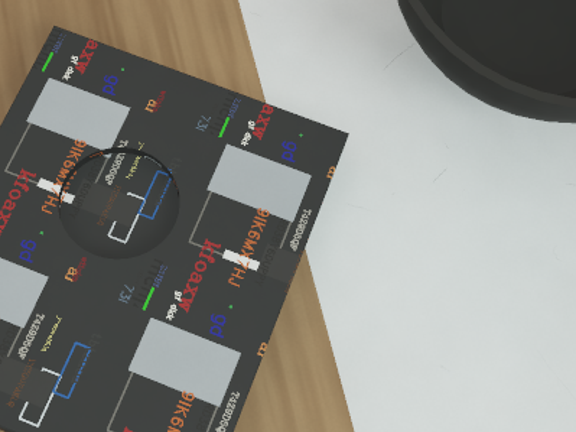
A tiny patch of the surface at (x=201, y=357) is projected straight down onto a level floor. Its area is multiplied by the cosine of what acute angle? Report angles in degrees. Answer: 0
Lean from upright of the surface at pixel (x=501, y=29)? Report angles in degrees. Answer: 90
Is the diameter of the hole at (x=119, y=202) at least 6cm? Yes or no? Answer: no
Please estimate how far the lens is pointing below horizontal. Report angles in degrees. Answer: 66
